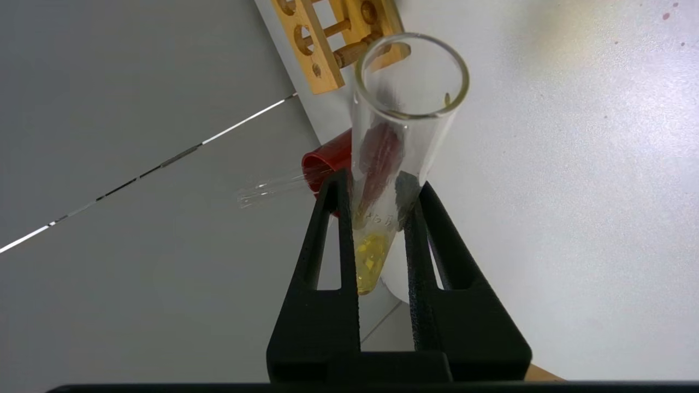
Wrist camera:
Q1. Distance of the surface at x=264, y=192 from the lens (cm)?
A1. The camera is 48.5 centimeters from the surface at x=264, y=192.

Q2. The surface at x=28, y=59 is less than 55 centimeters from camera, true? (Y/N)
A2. Y.

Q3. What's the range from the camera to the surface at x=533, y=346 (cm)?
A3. Approximately 40.9 centimeters.

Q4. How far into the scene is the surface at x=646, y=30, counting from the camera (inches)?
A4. Depth: 7.3 inches.

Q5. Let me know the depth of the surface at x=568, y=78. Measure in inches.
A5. 8.9 inches, roughly.

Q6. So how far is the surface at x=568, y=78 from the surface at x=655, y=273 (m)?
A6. They're about 0.158 meters apart.

